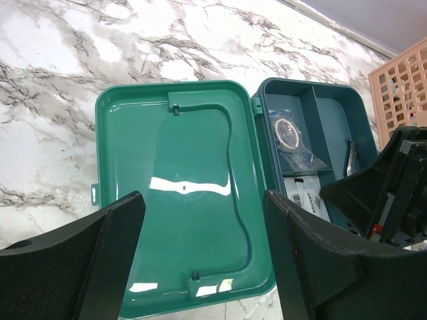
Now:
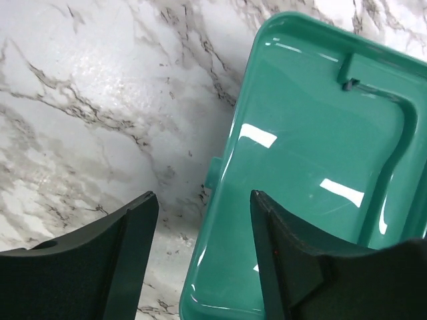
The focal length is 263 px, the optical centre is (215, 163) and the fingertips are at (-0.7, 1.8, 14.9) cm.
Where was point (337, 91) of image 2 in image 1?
[172, 117]
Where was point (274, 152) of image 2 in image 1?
[145, 170]
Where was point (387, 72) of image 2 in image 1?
[196, 94]
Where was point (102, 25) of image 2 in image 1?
[12, 141]
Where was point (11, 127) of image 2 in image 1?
out of view
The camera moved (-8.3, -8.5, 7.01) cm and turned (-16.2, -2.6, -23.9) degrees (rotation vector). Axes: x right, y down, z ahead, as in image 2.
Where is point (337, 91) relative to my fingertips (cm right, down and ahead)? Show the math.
Same point in image 1: (172, 117)
Lens distortion: small
Without the rotation = (172, 117) rotated by (16.2, 2.6, 23.9) degrees = (221, 24)
Shift in x = 221 - 337 = -116 px
Pixels from centre = 221 - 215 = 6 px
Depth = (focal length * move right - pixels from centre * move ahead) / shift = (263 * (-8.3) - 6 * 7.01) / (-116) = (-2182.9 - 42.06) / (-116) = -2224.96 / (-116) = 19.2 cm
Right of the camera = (x - centre x) * depth / focal length = (337 - 215) * 19.2 / 263 = 8.9 cm
Down from the camera = (y - centre y) * depth / focal length = (91 - 163) * 19.2 / 263 = -5.3 cm
Offset = (right, down, depth) - fingertips = (8.9, -5.3, 19.2) - (-0.7, 1.8, 14.9) = (9.6, -7.1, 4.3) cm
Between the fingers? no
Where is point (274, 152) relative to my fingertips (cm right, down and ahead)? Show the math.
Same point in image 1: (145, 170)
Lens distortion: small
Without the rotation = (145, 170) rotated by (16.2, 2.6, 23.9) degrees = (173, 68)
Shift in x = 173 - 274 = -101 px
Pixels from centre = 173 - 215 = -42 px
Depth = (focal length * move right - pixels from centre * move ahead) / shift = (263 * (-8.3) - (-42) * 7.01) / (-101) = (-2182.9 - (-294.42)) / (-101) = -1888.48 / (-101) = 18.7 cm
Right of the camera = (x - centre x) * depth / focal length = (274 - 215) * 18.7 / 263 = 4.2 cm
Down from the camera = (y - centre y) * depth / focal length = (152 - 163) * 18.7 / 263 = -0.8 cm
Offset = (right, down, depth) - fingertips = (4.2, -0.8, 18.7) - (-0.7, 1.8, 14.9) = (4.9, -2.6, 3.8) cm
Between the fingers? no
